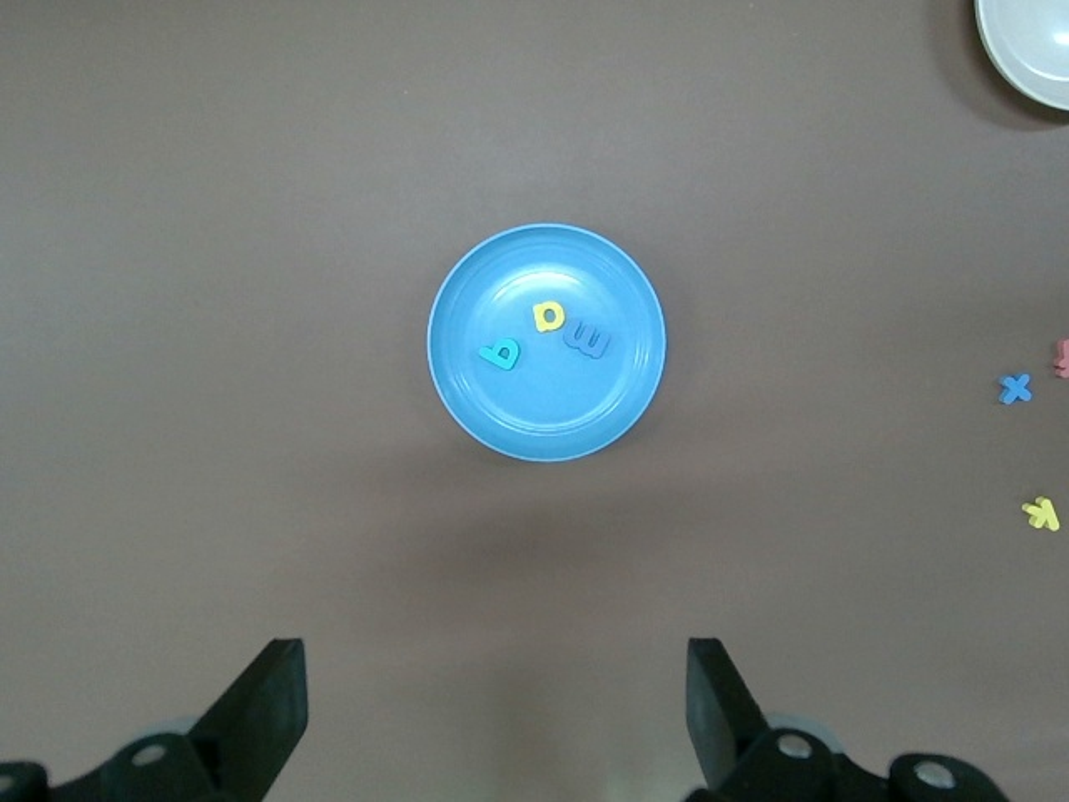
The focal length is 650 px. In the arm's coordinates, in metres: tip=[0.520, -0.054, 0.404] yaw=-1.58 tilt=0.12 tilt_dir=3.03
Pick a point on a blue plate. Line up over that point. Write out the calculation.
Blue plate: pixel (552, 416)
Spot straight below the gripper: (533, 381)
Offset right in the image ≈ 0.015 m
Offset up in the image ≈ -0.031 m
Image right, in the arm's axes = (cos(yaw), sin(yaw)) = (cos(-1.58), sin(-1.58)) = (-0.009, -1.000)
Image up, in the arm's axes = (-sin(yaw), cos(yaw)) = (1.000, -0.009)
Move = offset right × image right + offset up × image up = 0.015 × (-0.009, -1.000) + (-0.031) × (1.000, -0.009) = (-0.031, -0.015) m
Target = tip + move = (0.520, -0.054) + (-0.031, -0.015) = (0.489, -0.069) m
Distance to move = √((-0.031)² + (-0.015)²) = 0.034 m
Lined up before the move (within 0.02 m)? 0.034 ≥ 0.02, so no
